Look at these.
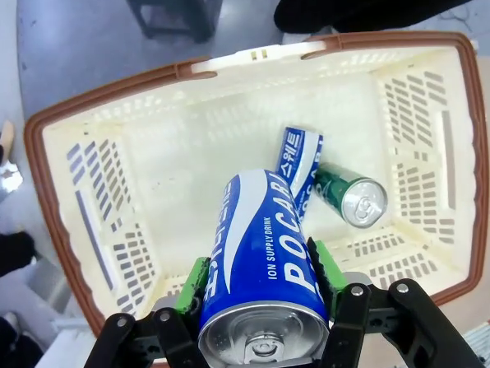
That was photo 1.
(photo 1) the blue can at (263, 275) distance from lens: 0.11 meters
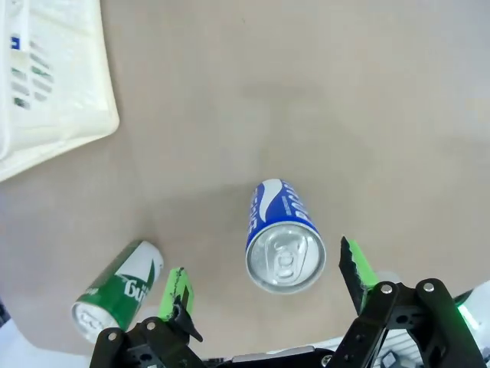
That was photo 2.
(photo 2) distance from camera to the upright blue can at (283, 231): 0.17 meters
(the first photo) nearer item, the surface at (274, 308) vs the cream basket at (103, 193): the surface at (274, 308)
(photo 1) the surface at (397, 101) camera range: 0.34 meters
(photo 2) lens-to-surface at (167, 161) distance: 0.29 meters
